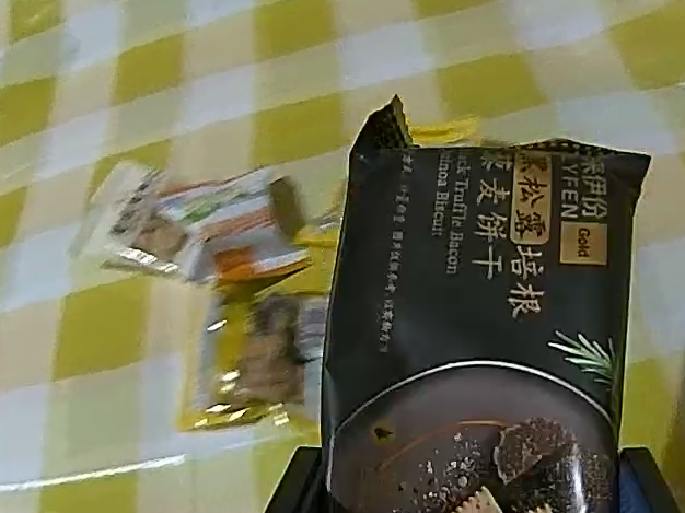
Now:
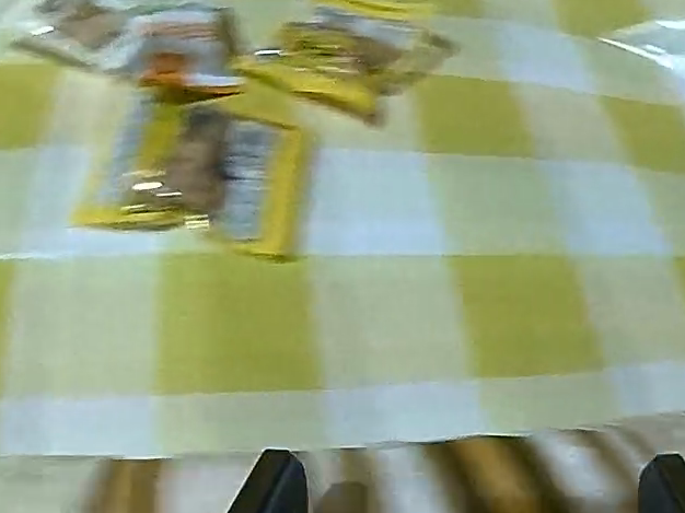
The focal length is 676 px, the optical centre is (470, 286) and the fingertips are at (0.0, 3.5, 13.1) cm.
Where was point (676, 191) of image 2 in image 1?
out of view
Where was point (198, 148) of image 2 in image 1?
[268, 341]
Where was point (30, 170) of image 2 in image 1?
[137, 384]
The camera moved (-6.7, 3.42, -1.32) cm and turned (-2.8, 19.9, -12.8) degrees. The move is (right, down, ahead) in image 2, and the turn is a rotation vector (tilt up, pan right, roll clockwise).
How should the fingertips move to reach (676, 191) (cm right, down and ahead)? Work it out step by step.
Same point in image 1: out of view, so can't triangulate
Depth by eye ≈ 34.0 cm
Right of the camera ≈ 10.8 cm
Down from the camera ≈ -5.0 cm
Offset = (right, down, depth) − fingertips = (10.8, -5.0, 34.0) − (0.0, 3.5, 13.1) = (10.8, -8.5, 20.9) cm
Between the fingers? no
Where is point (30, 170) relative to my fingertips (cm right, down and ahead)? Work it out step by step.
Same point in image 1: (137, 384)
Lens distortion: too large to triangulate
Depth by eye ≈ 22.5 cm
Right of the camera ≈ -17.6 cm
Down from the camera ≈ -4.7 cm
Offset = (right, down, depth) − fingertips = (-17.6, -4.7, 22.5) − (0.0, 3.5, 13.1) = (-17.6, -8.2, 9.4) cm
Between the fingers? no
